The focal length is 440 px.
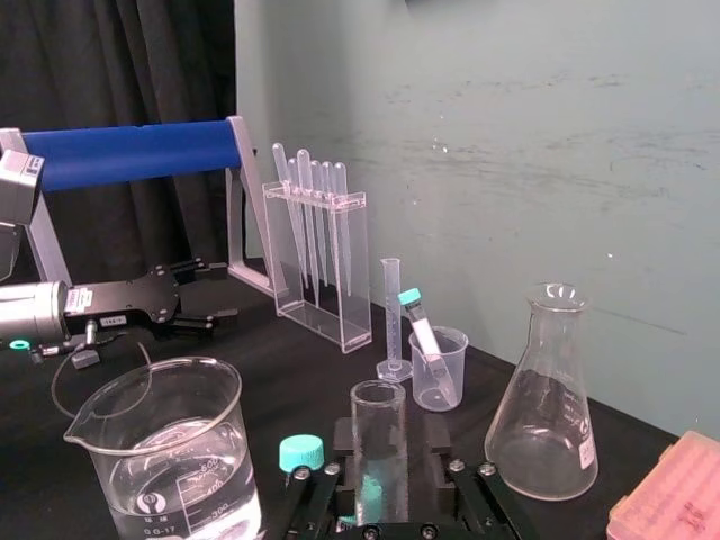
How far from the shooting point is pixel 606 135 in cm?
60.2

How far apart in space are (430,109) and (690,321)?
1.798 ft

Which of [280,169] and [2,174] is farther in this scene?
[280,169]

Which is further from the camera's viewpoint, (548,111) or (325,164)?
(548,111)

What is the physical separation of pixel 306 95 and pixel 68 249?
0.724 metres

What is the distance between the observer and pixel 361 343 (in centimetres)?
56.4

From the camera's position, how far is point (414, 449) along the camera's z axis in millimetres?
390

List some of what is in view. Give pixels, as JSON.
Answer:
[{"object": "test tube", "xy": [379, 443]}]

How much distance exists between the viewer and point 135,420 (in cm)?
29.3

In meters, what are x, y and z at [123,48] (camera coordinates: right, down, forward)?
(-0.506, -0.479, 0.929)

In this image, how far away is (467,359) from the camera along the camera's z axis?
51.3 centimetres

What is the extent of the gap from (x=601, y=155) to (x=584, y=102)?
7.8 centimetres

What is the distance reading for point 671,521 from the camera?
0.249m

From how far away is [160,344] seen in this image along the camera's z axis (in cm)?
58.8

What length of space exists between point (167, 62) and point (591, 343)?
0.919 meters

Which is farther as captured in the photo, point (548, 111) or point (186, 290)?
point (186, 290)

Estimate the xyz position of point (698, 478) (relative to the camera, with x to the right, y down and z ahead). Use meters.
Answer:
(0.211, 0.128, 0.276)

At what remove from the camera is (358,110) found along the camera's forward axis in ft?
3.300
